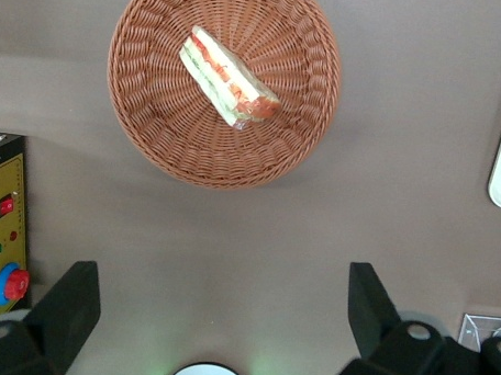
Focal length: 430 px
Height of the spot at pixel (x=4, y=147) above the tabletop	2.2 inches
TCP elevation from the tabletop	17.4 inches
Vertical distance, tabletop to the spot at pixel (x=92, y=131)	0.0 inches
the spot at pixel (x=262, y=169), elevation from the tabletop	1.7 inches
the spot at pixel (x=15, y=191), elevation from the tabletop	1.4 inches
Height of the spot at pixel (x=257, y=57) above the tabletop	0.6 inches
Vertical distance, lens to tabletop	23.1 inches
